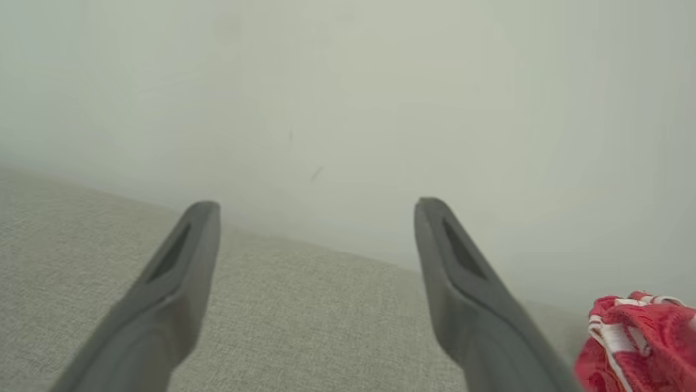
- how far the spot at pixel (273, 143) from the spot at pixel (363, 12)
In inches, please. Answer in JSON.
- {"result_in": 6.4}
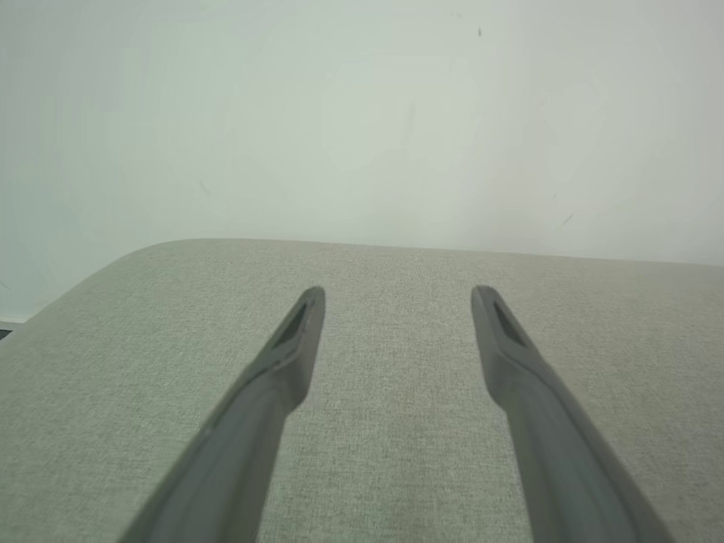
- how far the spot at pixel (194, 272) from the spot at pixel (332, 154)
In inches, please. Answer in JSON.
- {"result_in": 11.2}
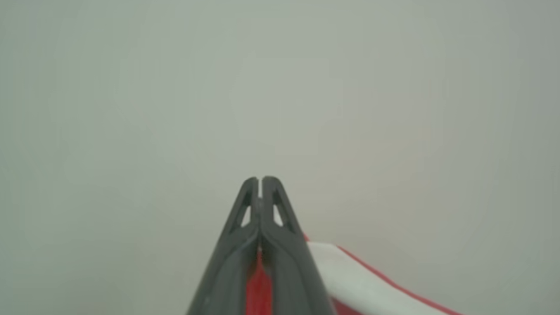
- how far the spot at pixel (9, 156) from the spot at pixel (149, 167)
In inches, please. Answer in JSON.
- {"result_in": 5.4}
